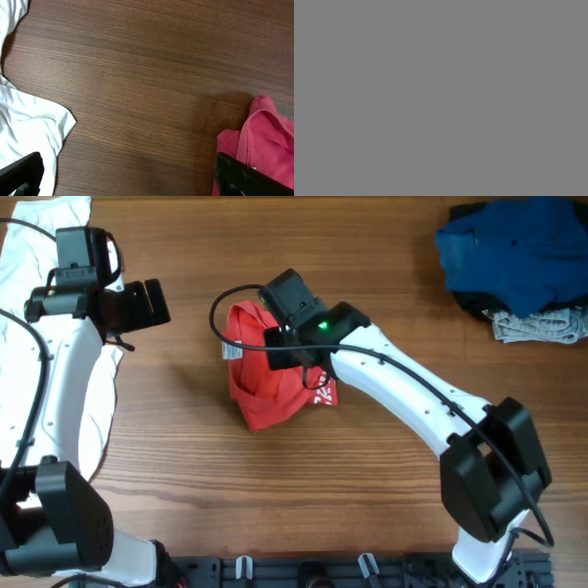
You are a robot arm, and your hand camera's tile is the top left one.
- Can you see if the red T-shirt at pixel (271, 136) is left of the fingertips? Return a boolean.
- False
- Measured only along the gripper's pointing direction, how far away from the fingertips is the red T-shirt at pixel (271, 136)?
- 0.109 meters.
